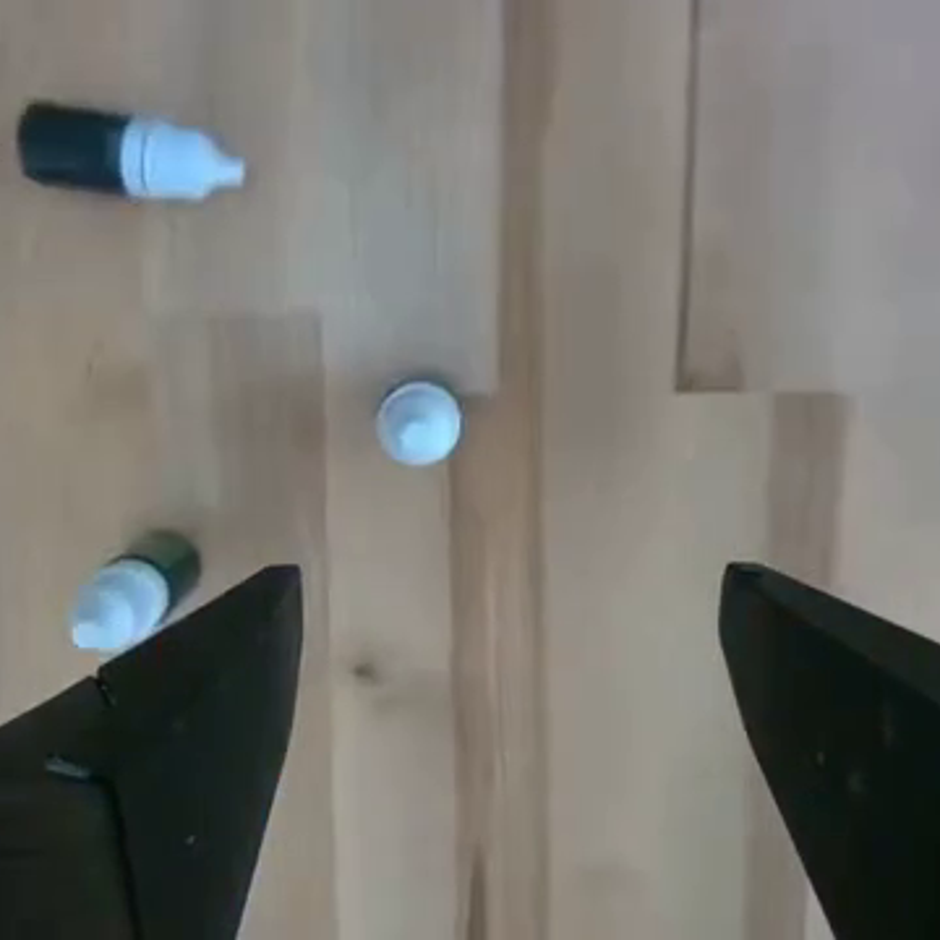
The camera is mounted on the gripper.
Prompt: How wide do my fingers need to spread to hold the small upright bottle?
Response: 1.8 cm.

